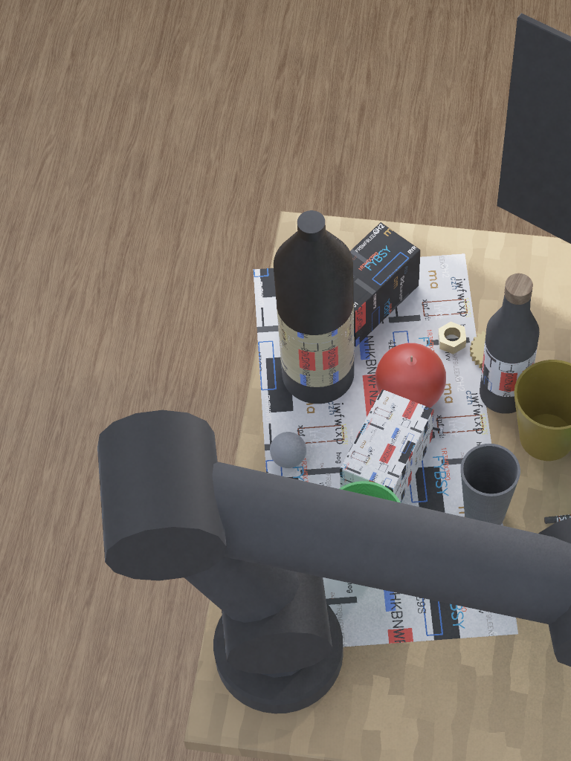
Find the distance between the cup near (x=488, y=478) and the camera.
About 1.97 meters from the camera.
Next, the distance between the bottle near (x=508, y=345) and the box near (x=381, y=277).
It comes to 0.21 meters.
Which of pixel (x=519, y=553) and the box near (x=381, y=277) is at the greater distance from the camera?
Looks like the box near (x=381, y=277).
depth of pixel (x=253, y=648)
Somewhere near 1.74 meters.
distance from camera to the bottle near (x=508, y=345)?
1.94 meters, roughly.
